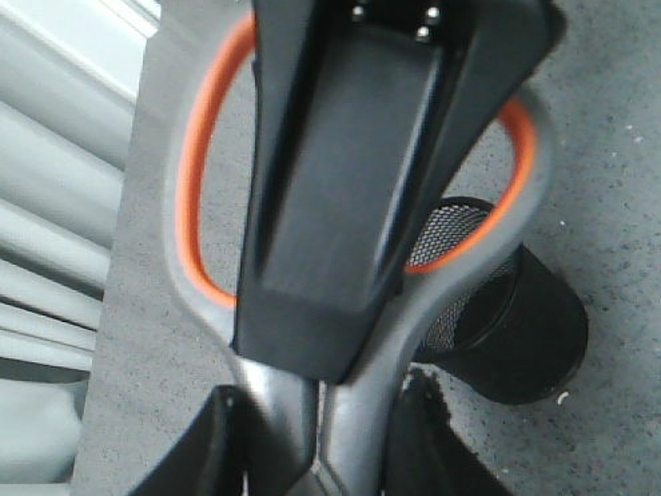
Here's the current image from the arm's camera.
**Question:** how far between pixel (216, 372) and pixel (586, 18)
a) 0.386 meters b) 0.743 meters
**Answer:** a)

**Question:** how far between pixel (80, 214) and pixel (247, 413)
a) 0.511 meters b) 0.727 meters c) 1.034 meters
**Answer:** b)

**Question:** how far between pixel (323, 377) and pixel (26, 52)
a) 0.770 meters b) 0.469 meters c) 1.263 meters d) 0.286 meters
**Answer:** a)

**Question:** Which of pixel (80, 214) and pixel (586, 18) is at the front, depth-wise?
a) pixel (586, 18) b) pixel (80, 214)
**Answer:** a)

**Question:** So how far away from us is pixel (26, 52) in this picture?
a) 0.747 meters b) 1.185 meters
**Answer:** a)

